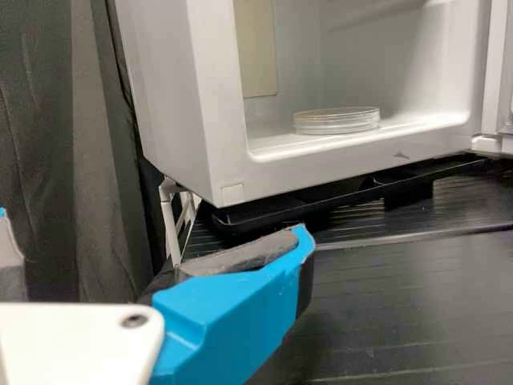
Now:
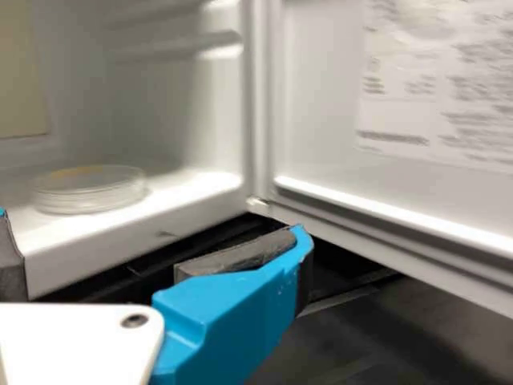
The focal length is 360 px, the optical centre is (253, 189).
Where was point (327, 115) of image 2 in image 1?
out of view
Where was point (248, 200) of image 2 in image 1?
[471, 138]
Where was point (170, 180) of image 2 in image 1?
[391, 120]
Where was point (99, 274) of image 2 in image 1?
[351, 179]
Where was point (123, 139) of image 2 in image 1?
[332, 98]
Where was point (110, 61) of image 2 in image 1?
[327, 29]
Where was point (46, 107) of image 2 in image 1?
[277, 71]
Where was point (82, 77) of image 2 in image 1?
[304, 45]
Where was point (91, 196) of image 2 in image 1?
[342, 121]
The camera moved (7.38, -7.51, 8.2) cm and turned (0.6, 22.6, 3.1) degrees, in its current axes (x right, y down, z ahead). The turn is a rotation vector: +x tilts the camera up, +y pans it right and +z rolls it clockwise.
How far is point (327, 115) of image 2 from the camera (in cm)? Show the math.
Same point in image 1: out of view, so can't triangulate
Estimated depth: about 29.2 cm
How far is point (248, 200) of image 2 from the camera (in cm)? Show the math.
Same point in image 1: (471, 138)
Lens distortion: small
Corrected for the turn = (471, 138) rotated by (-0.6, -22.6, -3.1) degrees = (305, 142)
Shift in y = 142 - 200 = -58 px
Pixels from centre = 142 - 189 = -47 px
Depth = (focal length * move down - pixels from centre * move ahead) / shift = (360 * (-7.51) - (-47) * 8.2) / (-58) = (-2703.6 - (-385.4)) / (-58) = -2318.2 / (-58) = 40.0 cm
